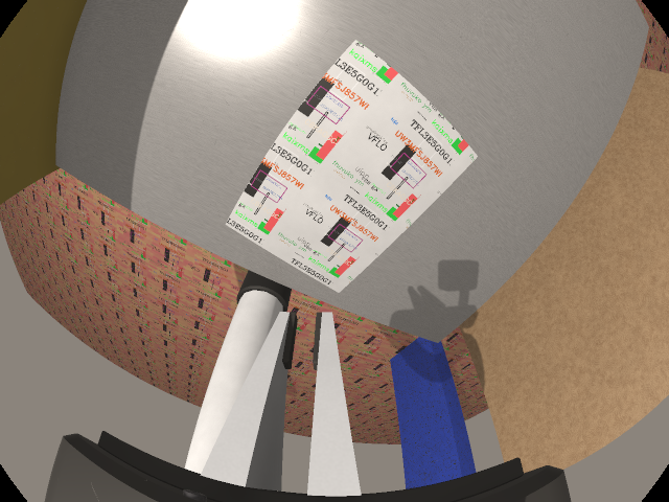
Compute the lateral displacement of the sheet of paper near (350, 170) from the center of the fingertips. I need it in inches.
1.2 in right
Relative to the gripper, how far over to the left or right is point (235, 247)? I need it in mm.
141 mm left
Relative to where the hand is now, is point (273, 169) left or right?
Left
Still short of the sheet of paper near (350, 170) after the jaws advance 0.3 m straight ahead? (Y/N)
N
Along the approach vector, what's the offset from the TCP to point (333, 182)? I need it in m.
0.234 m
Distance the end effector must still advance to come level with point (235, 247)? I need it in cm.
23.5 cm
